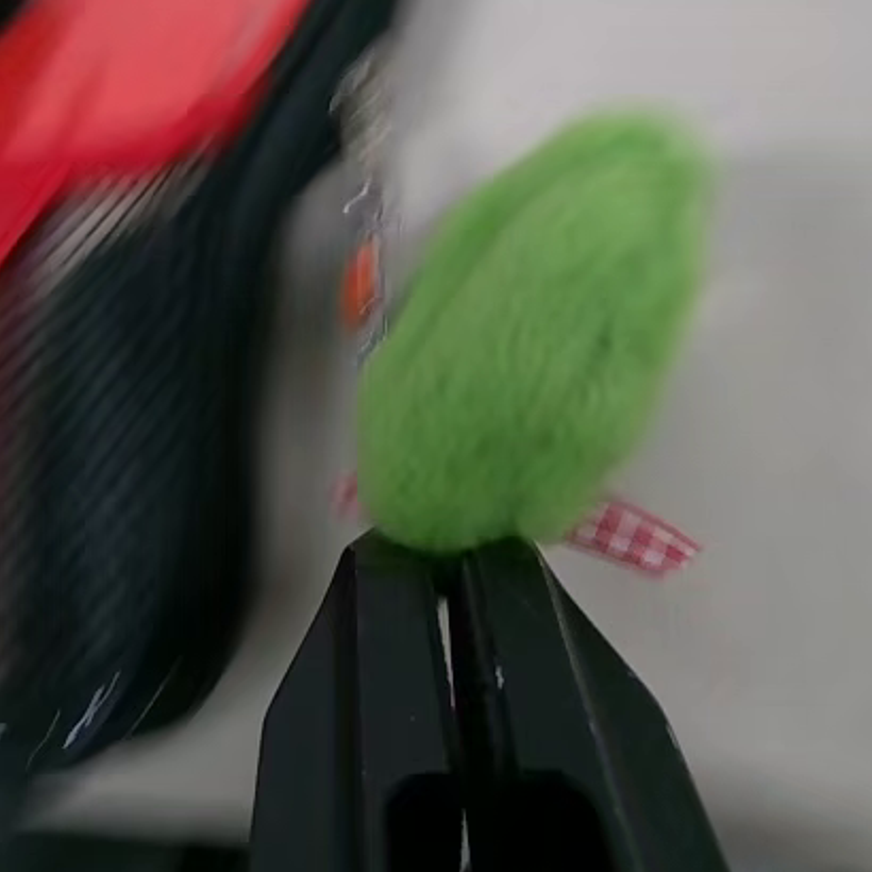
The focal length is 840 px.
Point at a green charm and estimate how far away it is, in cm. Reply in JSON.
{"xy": [530, 339], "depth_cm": 7.7}
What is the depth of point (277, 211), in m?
0.15
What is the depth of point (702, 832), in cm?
5.9
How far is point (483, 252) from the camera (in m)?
0.08
